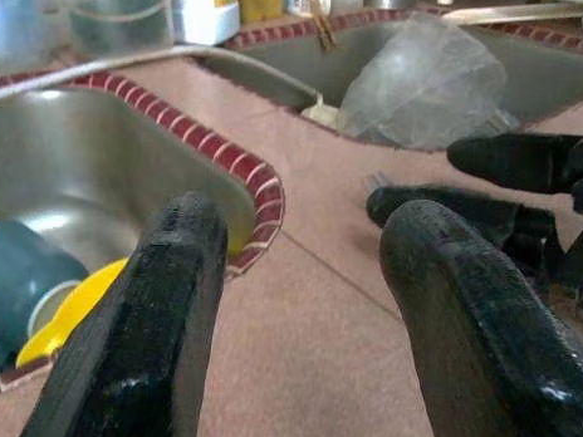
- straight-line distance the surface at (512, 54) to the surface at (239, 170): 48.9cm
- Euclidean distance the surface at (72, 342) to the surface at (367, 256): 18.5cm
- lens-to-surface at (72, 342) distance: 6.5cm
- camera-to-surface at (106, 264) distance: 45.5cm
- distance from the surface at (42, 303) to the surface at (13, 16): 25.4cm
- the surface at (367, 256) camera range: 23.9cm
